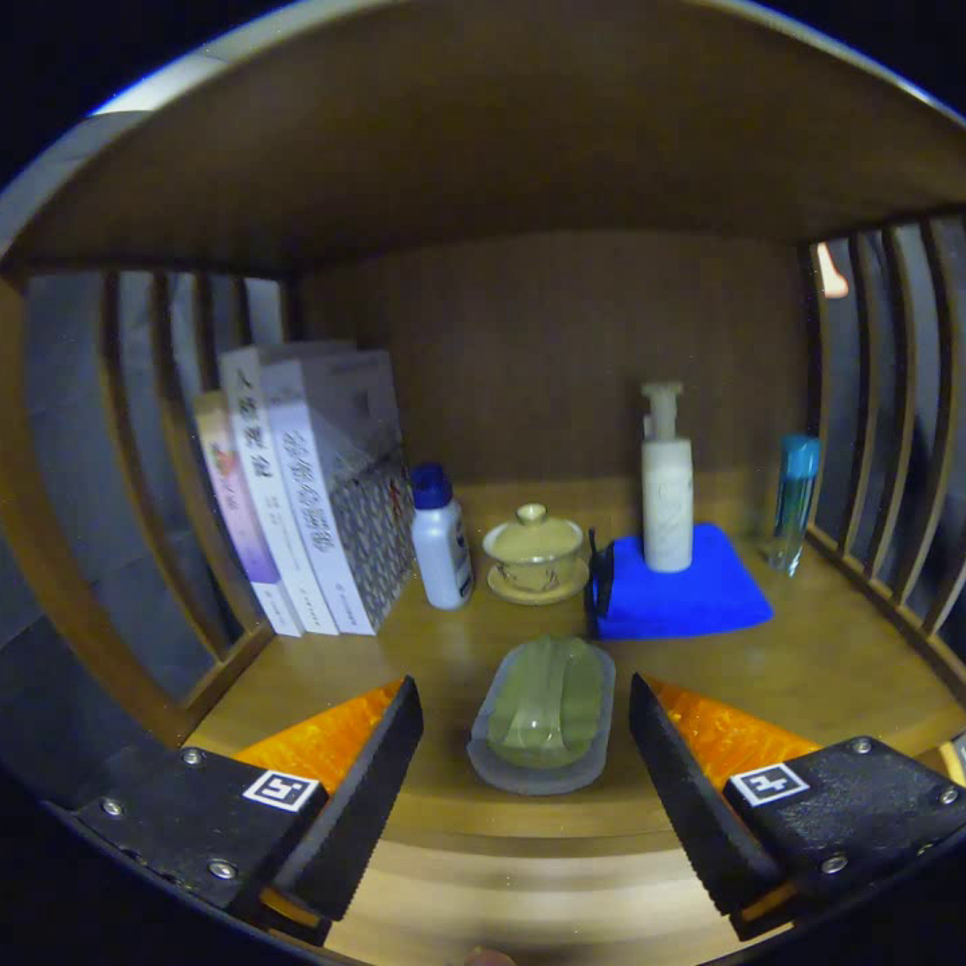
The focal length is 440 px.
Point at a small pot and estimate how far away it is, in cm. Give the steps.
Position in the image: (534, 545)
Opposite edges: (486, 552), (578, 552)
Apparent size = 578 - 486 = 92 px
Actual size ≈ 7.2 cm
Distance = focal length × actual size / apparent size = 440 × 7.2 / 92 = 34.4 cm
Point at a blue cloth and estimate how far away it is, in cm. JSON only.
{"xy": [695, 601], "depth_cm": 30.9}
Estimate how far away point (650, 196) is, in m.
0.233
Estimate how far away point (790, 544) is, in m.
0.345
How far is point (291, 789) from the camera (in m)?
0.062
